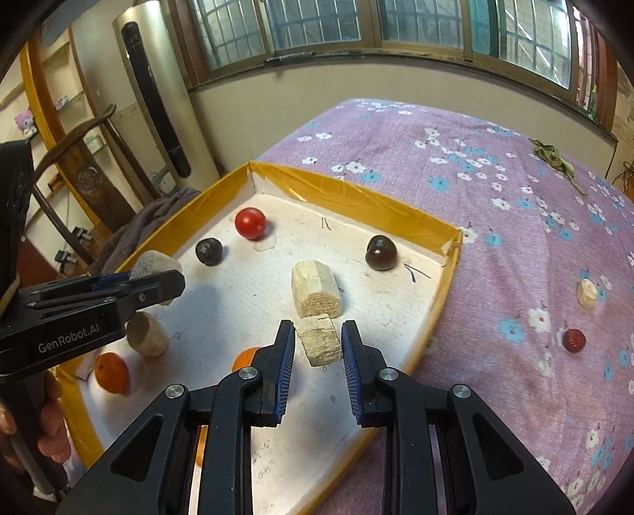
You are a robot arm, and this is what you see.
depth of pixel (389,144) ... 319 mm
range pixel (382,230) to pixel (480,115) ... 1104 mm
pixel (117,264) ↔ pixel (459,145) distance ... 820 mm
